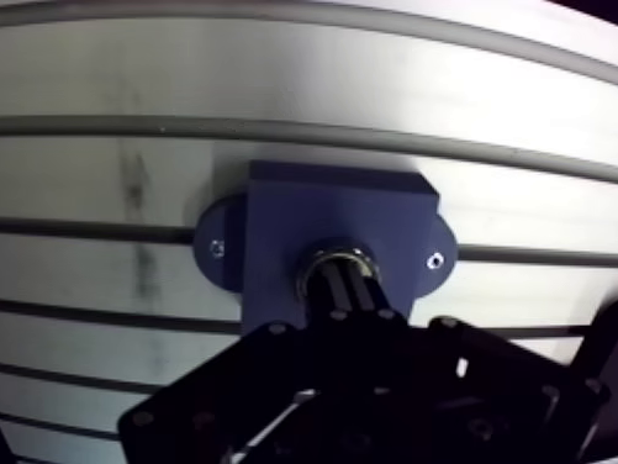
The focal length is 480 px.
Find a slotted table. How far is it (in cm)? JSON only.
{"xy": [82, 88], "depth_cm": 18.1}
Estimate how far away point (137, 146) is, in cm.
19.2
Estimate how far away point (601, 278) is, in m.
0.220
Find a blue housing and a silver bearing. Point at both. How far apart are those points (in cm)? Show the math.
Blue housing: at (334, 203), depth ≈ 17.8 cm
Silver bearing: at (337, 252), depth ≈ 18.0 cm
Gap across the image ≈ 1.9 cm
Depth gap = 18.0 - 17.8 = 0.2 cm
Distance = √(gap across the image² + depth gap²) = √(1.9² + 0.2²) = 1.9 cm
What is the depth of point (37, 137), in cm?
19.1
